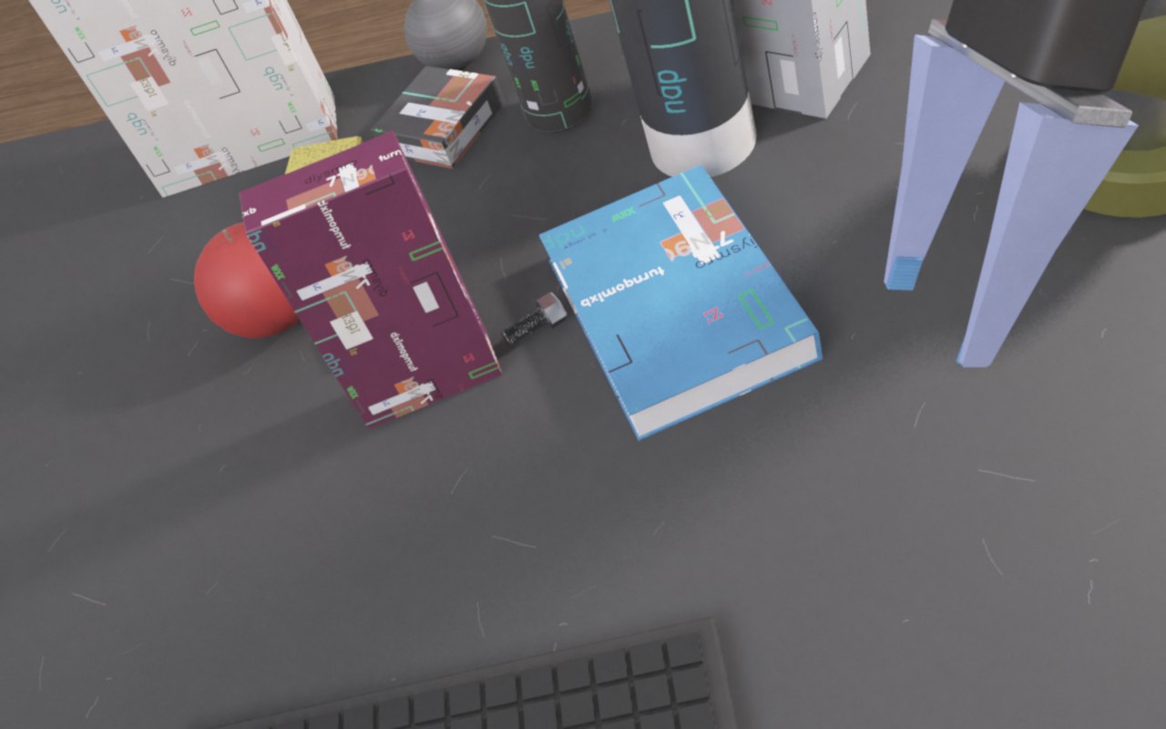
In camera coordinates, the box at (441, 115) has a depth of 36.6 in.
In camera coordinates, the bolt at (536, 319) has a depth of 30.9 in.
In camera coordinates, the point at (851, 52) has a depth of 33.9 in.
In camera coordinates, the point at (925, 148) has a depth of 19.1 in.
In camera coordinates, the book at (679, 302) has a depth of 29.4 in.
